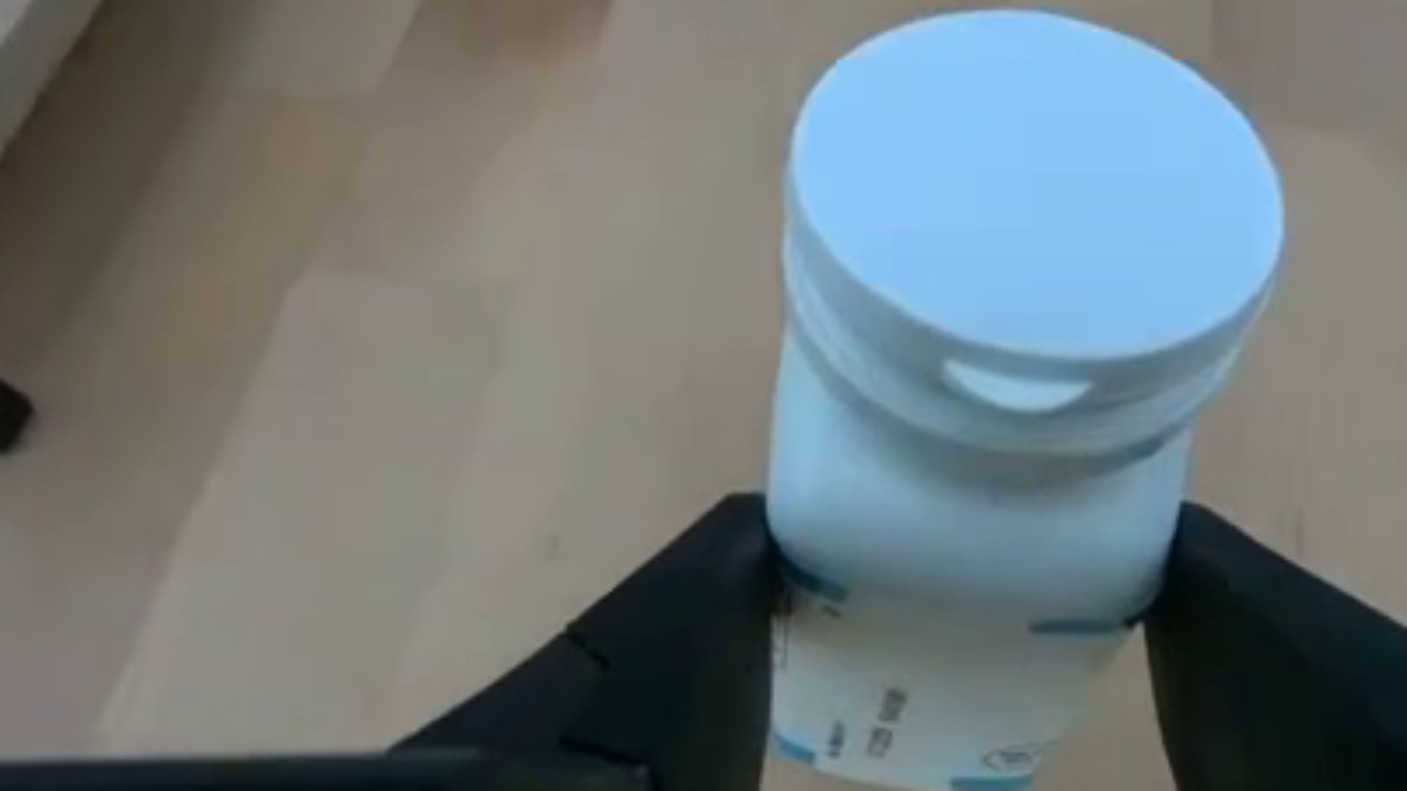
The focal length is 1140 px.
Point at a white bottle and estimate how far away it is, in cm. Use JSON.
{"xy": [1030, 180], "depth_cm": 8.7}
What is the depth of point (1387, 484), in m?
0.20
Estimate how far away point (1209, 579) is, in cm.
8.7
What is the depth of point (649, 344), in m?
0.22
